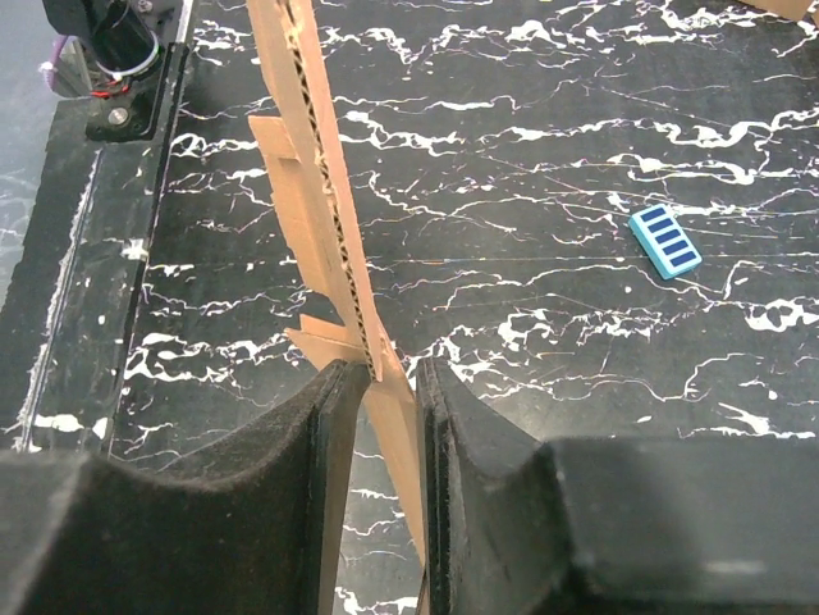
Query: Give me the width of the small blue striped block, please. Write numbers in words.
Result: Three centimetres
